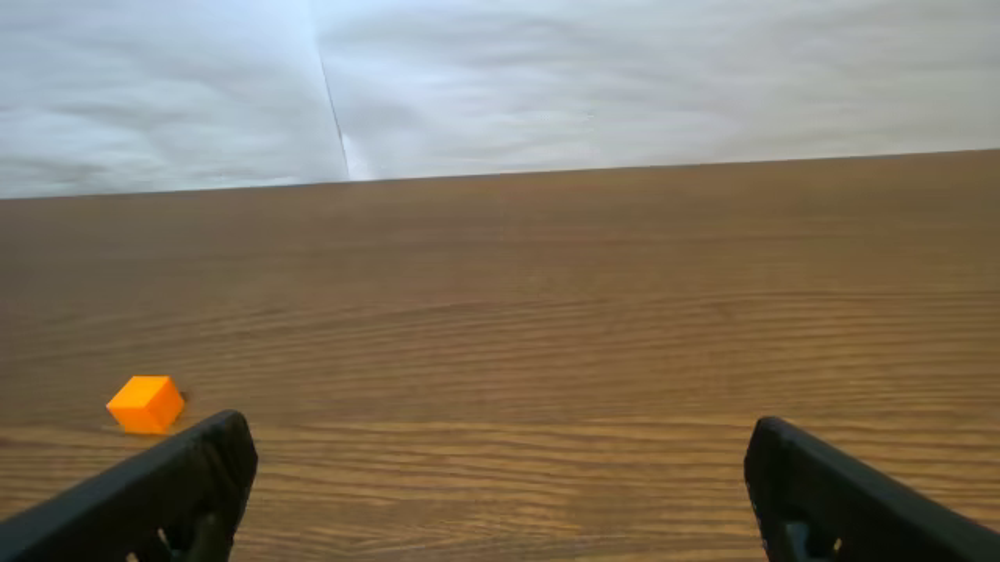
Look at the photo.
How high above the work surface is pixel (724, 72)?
~104 mm
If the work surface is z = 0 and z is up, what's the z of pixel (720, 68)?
~108 mm
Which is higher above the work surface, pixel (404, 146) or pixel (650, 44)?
pixel (650, 44)
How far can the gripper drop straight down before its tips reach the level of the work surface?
~171 mm
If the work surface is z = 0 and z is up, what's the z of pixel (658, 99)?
~78 mm
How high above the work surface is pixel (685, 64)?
~114 mm
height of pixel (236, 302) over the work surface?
~0 mm
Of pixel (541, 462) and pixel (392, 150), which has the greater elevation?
pixel (392, 150)
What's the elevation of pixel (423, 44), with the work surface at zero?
~152 mm
